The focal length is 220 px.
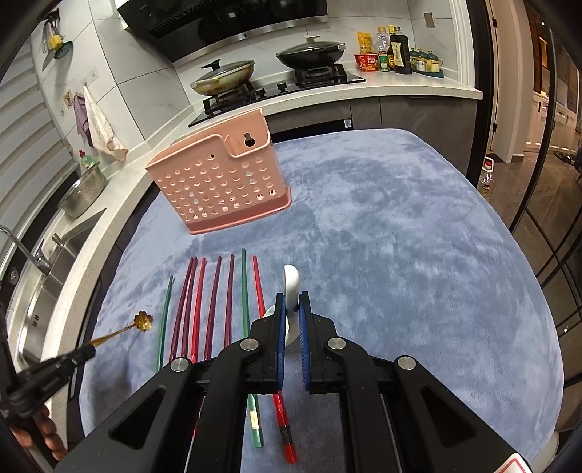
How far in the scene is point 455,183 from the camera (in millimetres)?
276

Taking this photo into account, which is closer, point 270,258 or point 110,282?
point 270,258

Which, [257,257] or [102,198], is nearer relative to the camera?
[257,257]

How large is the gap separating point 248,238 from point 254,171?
93 millimetres

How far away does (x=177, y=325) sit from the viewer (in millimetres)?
245

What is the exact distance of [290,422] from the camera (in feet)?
0.497

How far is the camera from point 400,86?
1.970ft

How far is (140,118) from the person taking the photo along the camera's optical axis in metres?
0.678

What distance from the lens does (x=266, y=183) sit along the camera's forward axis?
305 millimetres

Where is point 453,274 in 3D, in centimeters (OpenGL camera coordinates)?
(17.1, -3.2, -19.3)

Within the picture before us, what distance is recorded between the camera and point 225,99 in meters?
0.873

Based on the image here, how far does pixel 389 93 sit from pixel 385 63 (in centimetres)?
45.0

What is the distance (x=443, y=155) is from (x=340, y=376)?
112.2cm

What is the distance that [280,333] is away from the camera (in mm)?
82

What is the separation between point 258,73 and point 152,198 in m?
0.965

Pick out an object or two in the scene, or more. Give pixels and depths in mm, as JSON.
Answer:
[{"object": "blue cloth", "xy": [400, 237], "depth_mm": 244}, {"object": "white ceramic spoon", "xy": [292, 281], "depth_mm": 118}]

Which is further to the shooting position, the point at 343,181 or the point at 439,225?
the point at 343,181

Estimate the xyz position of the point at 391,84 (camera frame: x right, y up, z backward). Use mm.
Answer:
(366, 588, -615)
